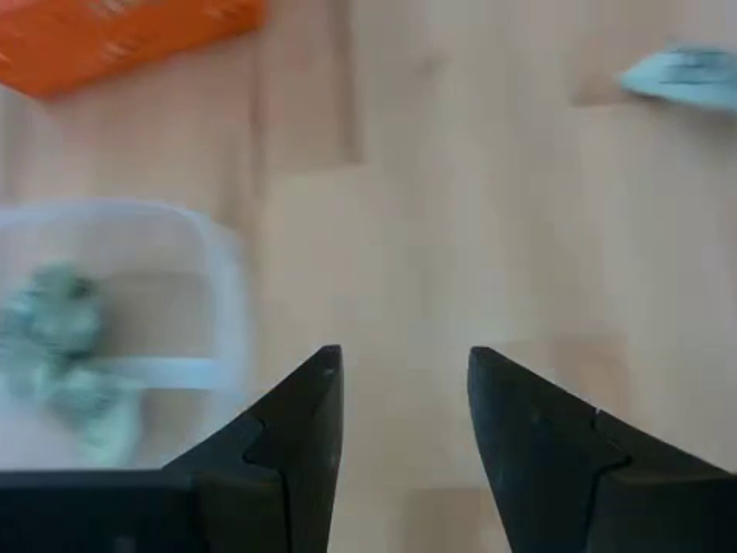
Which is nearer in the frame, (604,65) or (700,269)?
(700,269)

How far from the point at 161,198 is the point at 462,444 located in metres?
0.162

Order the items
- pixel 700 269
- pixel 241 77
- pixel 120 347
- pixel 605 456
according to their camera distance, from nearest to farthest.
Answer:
1. pixel 605 456
2. pixel 700 269
3. pixel 120 347
4. pixel 241 77

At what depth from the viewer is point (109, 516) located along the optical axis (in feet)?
0.115

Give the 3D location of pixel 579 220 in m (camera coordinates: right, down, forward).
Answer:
(0.081, -0.022, 0.191)

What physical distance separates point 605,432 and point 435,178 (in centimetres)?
15.0

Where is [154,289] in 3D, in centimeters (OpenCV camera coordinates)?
(-9.0, 0.5, 20.7)

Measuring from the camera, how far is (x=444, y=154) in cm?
20.7

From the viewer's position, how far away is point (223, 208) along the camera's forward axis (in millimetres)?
214

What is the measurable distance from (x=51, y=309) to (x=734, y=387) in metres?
0.246

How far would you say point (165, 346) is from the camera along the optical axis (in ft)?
0.655

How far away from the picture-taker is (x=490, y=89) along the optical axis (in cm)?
21.2

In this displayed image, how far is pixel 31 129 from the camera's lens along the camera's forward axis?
9.43 inches

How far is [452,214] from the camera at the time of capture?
19.9 centimetres

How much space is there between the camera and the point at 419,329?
18.8 cm

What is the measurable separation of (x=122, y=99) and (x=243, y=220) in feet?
0.308

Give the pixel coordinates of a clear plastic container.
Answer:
(68, 332)

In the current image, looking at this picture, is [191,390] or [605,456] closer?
[605,456]
